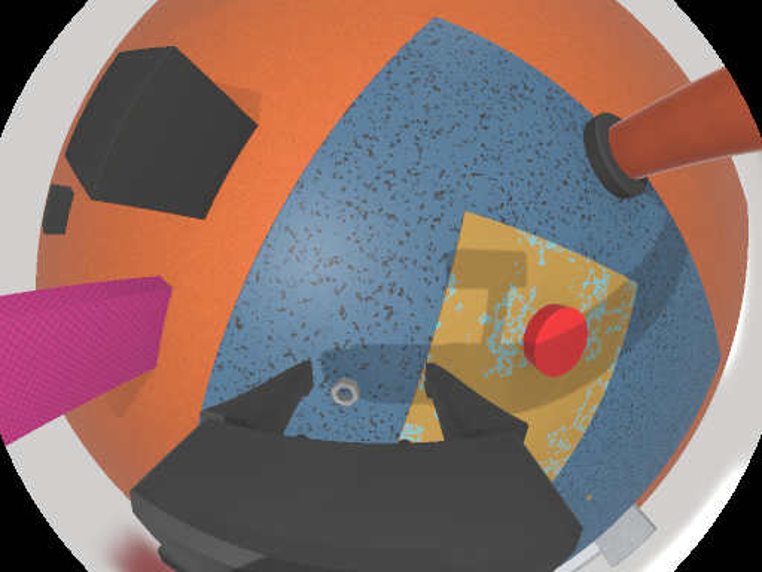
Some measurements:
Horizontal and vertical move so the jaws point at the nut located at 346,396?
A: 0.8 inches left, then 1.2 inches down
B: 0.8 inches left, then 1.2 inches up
A: 0.8 inches left, then 1.2 inches down

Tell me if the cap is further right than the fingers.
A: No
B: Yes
B: Yes

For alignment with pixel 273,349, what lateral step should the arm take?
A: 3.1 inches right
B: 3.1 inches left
B: 3.1 inches left

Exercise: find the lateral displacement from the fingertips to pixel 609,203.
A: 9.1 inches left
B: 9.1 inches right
B: 9.1 inches right

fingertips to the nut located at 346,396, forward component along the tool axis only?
1.0 inches

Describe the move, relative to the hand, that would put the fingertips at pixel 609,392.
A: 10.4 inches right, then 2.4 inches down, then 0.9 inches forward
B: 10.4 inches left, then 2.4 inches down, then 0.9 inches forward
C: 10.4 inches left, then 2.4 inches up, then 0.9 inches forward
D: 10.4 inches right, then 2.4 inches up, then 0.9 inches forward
A: 10.4 inches right, then 2.4 inches down, then 0.9 inches forward

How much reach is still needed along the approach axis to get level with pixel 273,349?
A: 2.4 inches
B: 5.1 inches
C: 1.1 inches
C: 1.1 inches

